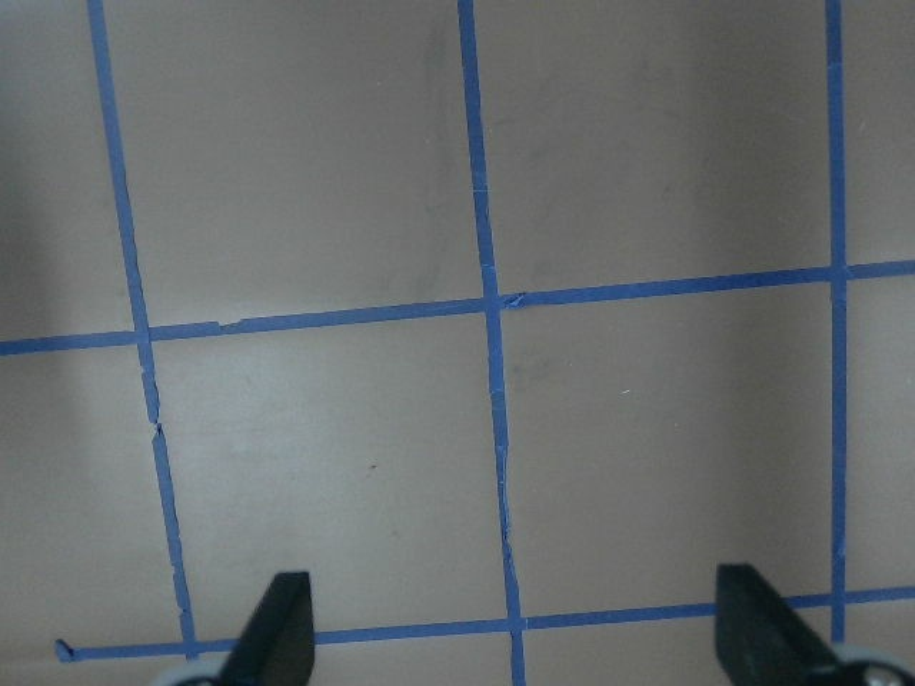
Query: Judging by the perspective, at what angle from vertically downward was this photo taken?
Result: 7 deg.
